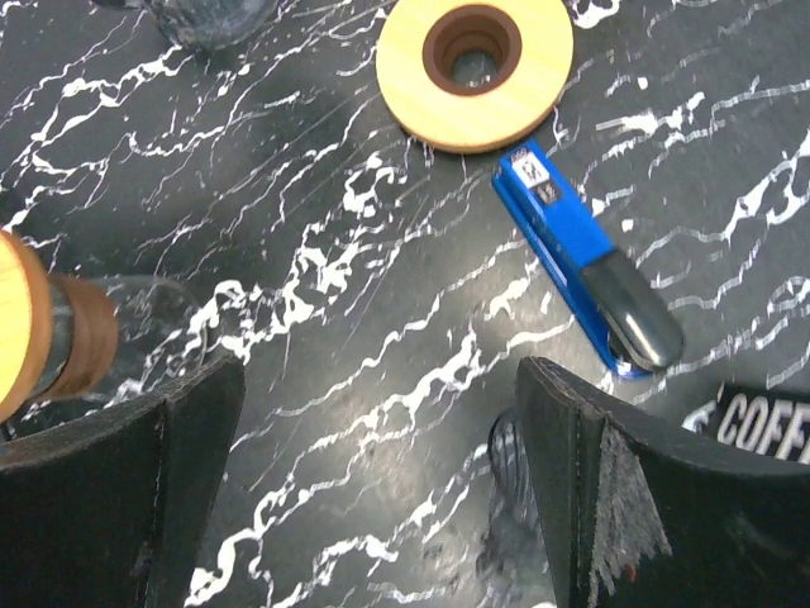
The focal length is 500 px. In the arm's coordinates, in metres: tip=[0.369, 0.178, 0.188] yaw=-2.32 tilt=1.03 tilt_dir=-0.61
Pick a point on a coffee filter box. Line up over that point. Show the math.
Coffee filter box: pixel (766, 419)
Going straight down, the gripper lands at: (442, 370)
Error right in the image ≈ 0.158 m
Error up in the image ≈ -0.024 m
Image right, in the arm's axes = (cos(yaw), sin(yaw)) = (cos(-2.32), sin(-2.32)) = (-0.681, -0.732)
Image up, in the arm's axes = (-sin(yaw), cos(yaw)) = (0.732, -0.681)
Move = error right · image right + error up · image up = 0.158 · (-0.681, -0.732) + (-0.024) · (0.732, -0.681) = (-0.125, -0.099) m
Target = tip + move = (0.369, 0.178) + (-0.125, -0.099) = (0.244, 0.079) m
Length of the move = √((-0.125)² + (-0.099)²) = 0.159 m
Lined up before moving (within 0.02 m)? 0.159 ≥ 0.02, so no
